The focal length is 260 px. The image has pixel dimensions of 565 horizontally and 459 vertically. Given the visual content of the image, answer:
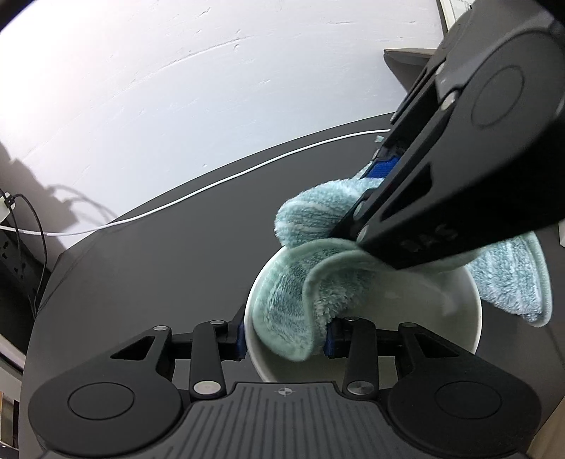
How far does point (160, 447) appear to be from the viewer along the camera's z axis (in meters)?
0.037

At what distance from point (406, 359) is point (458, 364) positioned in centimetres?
1.8

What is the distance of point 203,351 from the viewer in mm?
80

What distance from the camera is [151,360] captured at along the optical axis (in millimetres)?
68

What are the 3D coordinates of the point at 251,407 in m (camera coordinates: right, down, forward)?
(-0.008, 0.037, 0.052)

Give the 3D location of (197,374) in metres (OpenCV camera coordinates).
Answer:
(-0.026, 0.037, 0.066)

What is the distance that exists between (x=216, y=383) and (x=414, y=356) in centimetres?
6.0

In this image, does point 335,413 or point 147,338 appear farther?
point 147,338

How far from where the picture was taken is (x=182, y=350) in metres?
0.092

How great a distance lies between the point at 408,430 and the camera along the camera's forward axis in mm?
42

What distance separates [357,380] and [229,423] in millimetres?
36

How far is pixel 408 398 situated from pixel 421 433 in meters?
0.013

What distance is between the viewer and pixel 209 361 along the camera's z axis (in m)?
0.074

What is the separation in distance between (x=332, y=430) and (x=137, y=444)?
0.135 ft

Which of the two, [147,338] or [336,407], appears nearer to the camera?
[336,407]

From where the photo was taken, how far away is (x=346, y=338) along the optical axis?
0.100m

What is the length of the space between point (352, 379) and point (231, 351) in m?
0.055

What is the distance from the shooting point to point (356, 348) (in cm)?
8.1

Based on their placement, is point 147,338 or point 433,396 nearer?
point 433,396

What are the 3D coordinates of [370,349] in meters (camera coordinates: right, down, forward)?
(0.028, 0.035, 0.081)

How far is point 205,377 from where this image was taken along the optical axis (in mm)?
65
